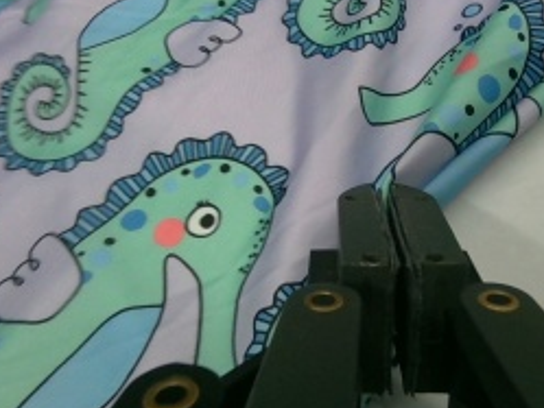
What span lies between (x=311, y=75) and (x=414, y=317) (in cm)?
7.8

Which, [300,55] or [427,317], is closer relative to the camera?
[427,317]

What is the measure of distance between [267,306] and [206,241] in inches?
1.10

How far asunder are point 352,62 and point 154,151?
6.0cm

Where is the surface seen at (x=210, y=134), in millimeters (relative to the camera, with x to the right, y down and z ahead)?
(-15, -18, 124)

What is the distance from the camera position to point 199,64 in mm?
148

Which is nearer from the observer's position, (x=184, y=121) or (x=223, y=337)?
(x=223, y=337)

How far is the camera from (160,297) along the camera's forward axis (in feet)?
0.374

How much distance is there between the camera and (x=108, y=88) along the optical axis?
15.0 cm

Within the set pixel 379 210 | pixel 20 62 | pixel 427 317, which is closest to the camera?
pixel 427 317

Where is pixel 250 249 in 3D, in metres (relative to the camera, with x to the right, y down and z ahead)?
(-0.004, 0.010, 0.103)

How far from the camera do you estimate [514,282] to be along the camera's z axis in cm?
10.0

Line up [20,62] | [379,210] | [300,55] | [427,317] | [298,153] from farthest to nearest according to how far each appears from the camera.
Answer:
[20,62] → [300,55] → [298,153] → [379,210] → [427,317]

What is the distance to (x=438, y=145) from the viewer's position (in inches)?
3.97

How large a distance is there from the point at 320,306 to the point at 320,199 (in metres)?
0.044

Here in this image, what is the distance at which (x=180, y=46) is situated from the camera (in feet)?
0.503

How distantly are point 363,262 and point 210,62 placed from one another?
0.098 metres

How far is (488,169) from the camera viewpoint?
0.332 ft

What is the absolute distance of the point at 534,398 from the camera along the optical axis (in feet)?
0.148

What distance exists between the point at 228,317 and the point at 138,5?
0.390 ft

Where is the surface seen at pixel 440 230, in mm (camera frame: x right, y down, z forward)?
(28, 4, 77)

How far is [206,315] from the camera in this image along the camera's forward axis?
0.098 metres

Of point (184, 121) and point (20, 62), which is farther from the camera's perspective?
point (20, 62)
